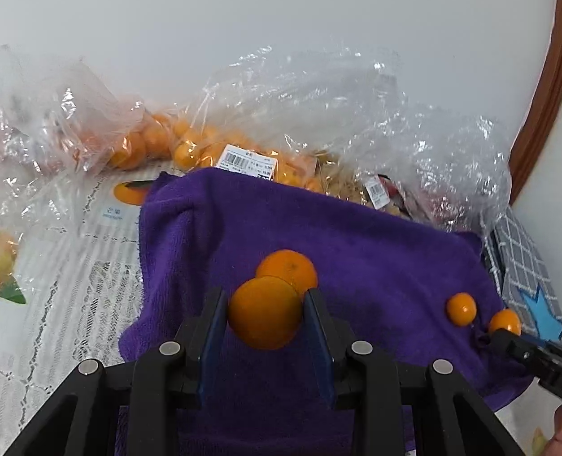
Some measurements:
<question>Depth of the purple towel at [359, 255] from the viewer? Measure in mm.</question>
<answer>258</answer>
<question>Is the distance from the camera to the surface at [103, 55] smaller than the distance from the camera to the surface at [66, 266]? Answer yes or no.</question>
<answer>No.</answer>
<question>If you stretched a string from the plastic bags at [198, 139] straight to the purple towel at [359, 255], how long would it be? Measure in mm.</question>
<answer>203</answer>
<question>What depth would a depth sensor at the camera report for the surface at [260, 424]? Measure in mm.</question>
<answer>116</answer>
<question>Next, the distance between the surface at [66, 266] and the round orange at [265, 312]. Measure in mm.</question>
<answer>146</answer>
<question>I want to know how far the round orange at [265, 312] is from the camera. Measure in mm.</question>
<answer>109</answer>
<question>Depth reading at the plastic bags at [198, 139]? Measure in mm.</question>
<answer>271</answer>
